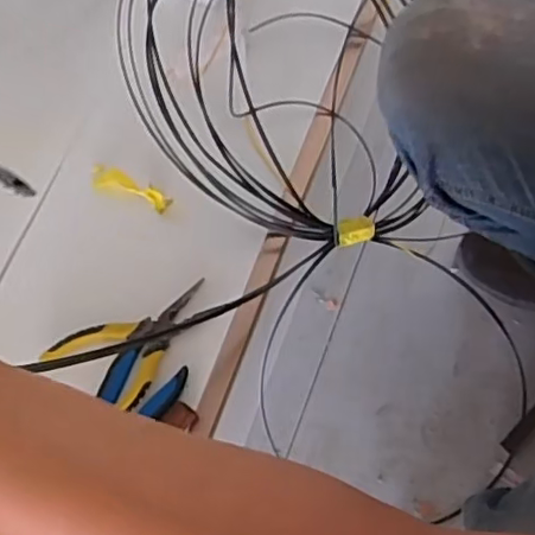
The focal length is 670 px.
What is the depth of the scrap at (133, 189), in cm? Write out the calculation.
Endpoints: (93, 174), (172, 204)
Real size: about 7.9 cm
Size in the image = sqrt((172 - 93)^2 + (204 - 174)^2) = 85 px
Depth = focal length * real size / size in the image = 670 * 7.9 / 85 = 62.3 cm
